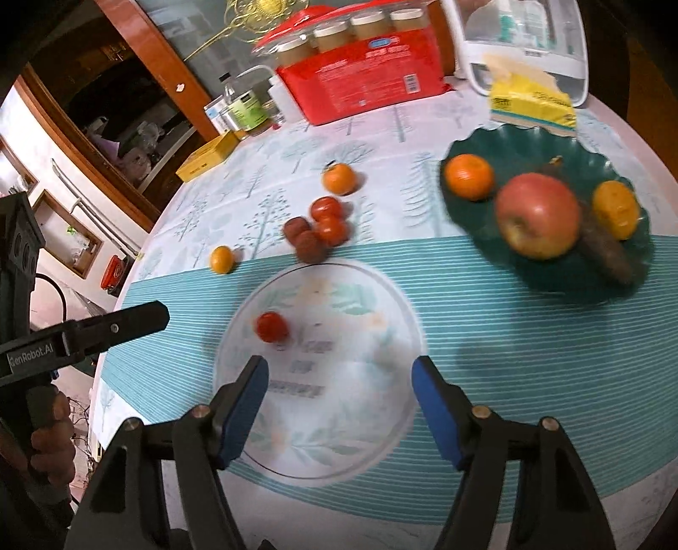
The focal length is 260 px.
[request] The apple would fall on which page of a book spread, right or left, if the image is printed as-is?
[reply] right
[request] If only the left half of the picture were kept, would the apple be cropped out?
[reply] yes
[request] Cutting away the image from the bottom up, is the single cherry tomato @ 271,327 gone before the apple?
[reply] yes
[request] Should a person facing the camera turn right to look at the dark green plate @ 508,140?
[reply] no
[request] A robot ignoring depth compares the image sizes of the single cherry tomato @ 271,327 and the apple. Would it underestimate or overestimate the true size of the single cherry tomato @ 271,327 relative to the apple?
[reply] underestimate
[request] If the small orange @ 221,259 were put where the apple is and the apple where the small orange @ 221,259 is, would the apple be moving away from the camera?
[reply] yes
